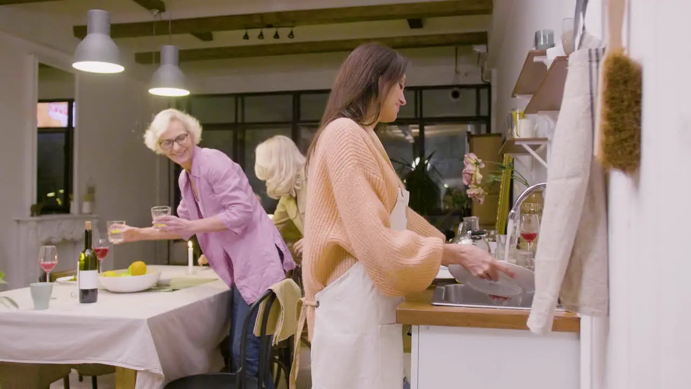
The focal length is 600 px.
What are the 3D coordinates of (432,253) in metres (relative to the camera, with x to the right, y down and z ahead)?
(0.20, 0.13, 1.36)

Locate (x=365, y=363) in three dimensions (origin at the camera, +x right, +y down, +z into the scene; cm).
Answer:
(5, 40, 143)

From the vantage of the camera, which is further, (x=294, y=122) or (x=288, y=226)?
(x=294, y=122)

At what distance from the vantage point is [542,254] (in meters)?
0.85

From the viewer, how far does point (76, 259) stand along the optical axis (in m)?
6.89

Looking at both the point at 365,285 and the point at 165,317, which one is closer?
the point at 365,285

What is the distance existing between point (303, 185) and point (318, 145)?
2.00m

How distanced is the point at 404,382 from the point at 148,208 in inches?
296

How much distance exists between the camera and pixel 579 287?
0.87m

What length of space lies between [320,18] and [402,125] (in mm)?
2688

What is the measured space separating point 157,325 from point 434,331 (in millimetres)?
1157

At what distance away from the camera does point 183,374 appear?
2.43 metres

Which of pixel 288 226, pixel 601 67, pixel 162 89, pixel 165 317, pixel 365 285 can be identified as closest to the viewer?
pixel 601 67

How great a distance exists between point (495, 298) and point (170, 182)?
26.7ft

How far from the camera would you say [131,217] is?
830 cm

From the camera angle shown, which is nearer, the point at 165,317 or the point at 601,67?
the point at 601,67

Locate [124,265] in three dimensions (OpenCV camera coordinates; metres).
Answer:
(-2.89, 0.92, 7.83)

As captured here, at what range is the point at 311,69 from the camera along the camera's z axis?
880 cm

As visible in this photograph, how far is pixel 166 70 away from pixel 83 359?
2.74 metres

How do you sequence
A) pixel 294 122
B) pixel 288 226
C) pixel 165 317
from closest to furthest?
pixel 165 317 → pixel 288 226 → pixel 294 122

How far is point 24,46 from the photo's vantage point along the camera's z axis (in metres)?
6.10

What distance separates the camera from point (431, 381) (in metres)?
1.44

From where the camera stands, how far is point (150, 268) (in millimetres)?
3469
